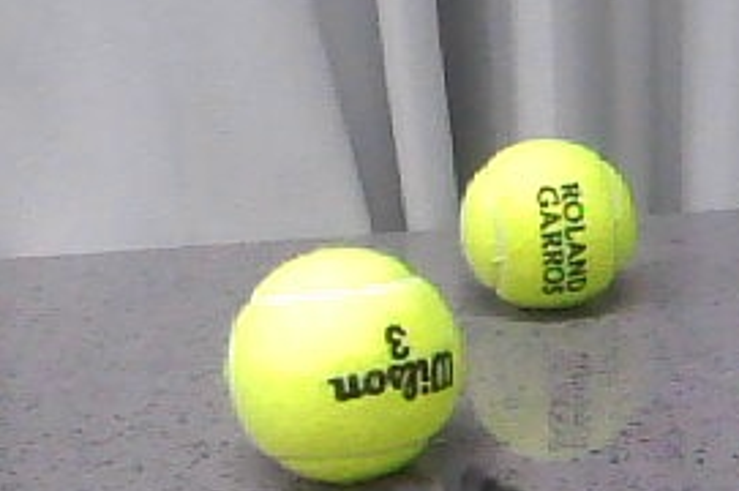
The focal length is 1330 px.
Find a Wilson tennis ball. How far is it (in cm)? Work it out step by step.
Location: (342, 355)
Edges: (227, 365), (462, 365)
Apparent span = 462 - 227 = 235 px
Physical span ~ 6.6 cm
Distance = focal length * physical span / apparent span = 1330 * 6.6 / 235 = 37.4 cm
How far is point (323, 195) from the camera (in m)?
0.665
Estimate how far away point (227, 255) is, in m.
0.646
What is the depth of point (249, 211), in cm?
66.6
